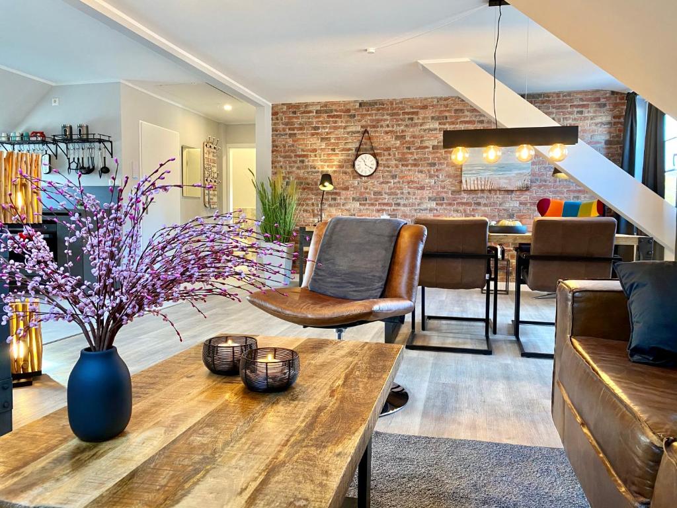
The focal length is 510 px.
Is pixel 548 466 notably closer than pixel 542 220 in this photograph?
Yes

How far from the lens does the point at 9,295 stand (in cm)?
87

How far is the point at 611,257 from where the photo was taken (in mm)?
3389

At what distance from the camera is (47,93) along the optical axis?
654 centimetres

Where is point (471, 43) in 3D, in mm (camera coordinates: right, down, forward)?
(1268, -1998, 4887)

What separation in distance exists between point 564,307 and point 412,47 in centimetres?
372

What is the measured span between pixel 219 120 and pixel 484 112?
16.4 ft

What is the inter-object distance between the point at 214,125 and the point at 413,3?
557cm

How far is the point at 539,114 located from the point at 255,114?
14.3 feet

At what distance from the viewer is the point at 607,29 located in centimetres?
269

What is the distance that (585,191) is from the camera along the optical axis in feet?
21.5

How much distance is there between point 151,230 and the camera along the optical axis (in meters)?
6.95

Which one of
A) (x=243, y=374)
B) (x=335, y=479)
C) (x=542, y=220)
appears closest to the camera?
(x=335, y=479)

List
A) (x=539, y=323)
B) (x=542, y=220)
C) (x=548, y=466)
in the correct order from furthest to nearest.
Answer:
(x=539, y=323)
(x=542, y=220)
(x=548, y=466)

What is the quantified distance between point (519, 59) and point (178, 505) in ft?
18.3

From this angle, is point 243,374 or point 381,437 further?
point 381,437

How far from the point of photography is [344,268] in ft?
9.14

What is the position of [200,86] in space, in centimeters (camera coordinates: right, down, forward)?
(-177, -214, 658)

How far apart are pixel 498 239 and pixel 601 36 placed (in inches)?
58.6

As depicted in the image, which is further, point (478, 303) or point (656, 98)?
point (478, 303)

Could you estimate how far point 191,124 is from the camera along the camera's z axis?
26.3ft

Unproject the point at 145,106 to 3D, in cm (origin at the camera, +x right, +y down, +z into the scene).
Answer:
(-255, -195, 680)

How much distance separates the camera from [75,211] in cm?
89
